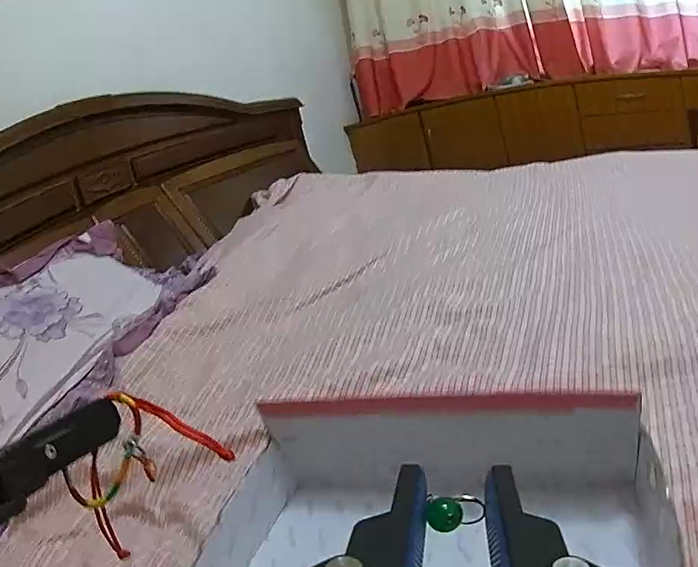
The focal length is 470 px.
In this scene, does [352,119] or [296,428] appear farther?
[352,119]

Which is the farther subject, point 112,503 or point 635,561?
point 112,503

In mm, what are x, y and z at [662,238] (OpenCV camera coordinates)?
(427, -78, 552)

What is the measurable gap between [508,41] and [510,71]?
16.7 cm

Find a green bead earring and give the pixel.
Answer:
(444,515)

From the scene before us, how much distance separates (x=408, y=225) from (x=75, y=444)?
33.27 inches

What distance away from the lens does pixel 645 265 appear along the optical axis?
50.2 centimetres

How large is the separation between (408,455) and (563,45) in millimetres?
2335

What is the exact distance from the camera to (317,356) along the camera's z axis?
1.843 ft

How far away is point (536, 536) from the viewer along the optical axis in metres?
0.074

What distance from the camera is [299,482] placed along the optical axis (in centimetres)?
36.6

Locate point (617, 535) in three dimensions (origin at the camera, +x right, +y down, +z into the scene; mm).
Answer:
(155, 148, 218)

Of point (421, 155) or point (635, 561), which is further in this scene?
point (421, 155)

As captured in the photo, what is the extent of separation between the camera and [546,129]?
6.389 feet

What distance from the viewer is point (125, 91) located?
1223 millimetres

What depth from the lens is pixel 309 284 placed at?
81.9 centimetres

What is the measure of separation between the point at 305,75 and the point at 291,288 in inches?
63.00

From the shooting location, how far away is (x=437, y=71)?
223.1 centimetres
